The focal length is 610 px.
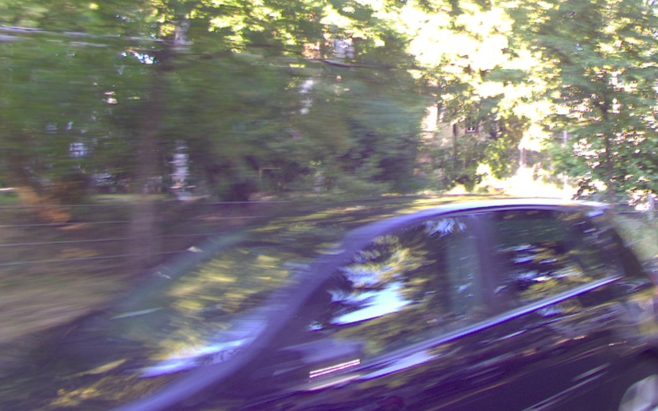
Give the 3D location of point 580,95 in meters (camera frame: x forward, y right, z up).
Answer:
(9.71, 4.19, 1.76)

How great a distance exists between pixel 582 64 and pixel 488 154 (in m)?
24.0

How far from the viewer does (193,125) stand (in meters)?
7.37

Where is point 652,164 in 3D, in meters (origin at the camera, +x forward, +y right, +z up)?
(17.61, 9.84, 1.18)

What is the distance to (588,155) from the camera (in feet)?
57.2

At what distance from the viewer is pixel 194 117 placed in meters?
7.32

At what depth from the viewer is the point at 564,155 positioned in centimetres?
1748

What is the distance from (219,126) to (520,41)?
615 cm

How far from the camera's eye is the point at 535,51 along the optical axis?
1214cm

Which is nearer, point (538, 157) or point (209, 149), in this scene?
point (209, 149)

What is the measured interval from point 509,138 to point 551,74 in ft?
59.4

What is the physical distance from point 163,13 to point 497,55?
705 inches

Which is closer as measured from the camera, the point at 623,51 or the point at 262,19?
the point at 262,19

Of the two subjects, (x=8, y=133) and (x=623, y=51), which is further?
(x=623, y=51)

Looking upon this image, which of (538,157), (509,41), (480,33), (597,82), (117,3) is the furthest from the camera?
(538,157)

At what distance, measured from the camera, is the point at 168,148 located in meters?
8.52

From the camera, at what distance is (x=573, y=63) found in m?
9.54

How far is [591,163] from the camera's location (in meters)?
17.4

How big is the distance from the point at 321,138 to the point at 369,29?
1.14 metres

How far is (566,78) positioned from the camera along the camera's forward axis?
9504 mm

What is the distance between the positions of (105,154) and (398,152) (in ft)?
15.2

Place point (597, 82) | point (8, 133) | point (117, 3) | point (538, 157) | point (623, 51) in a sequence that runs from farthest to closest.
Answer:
point (538, 157)
point (597, 82)
point (623, 51)
point (8, 133)
point (117, 3)

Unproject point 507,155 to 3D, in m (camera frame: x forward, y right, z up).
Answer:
(32.98, 9.94, 2.68)
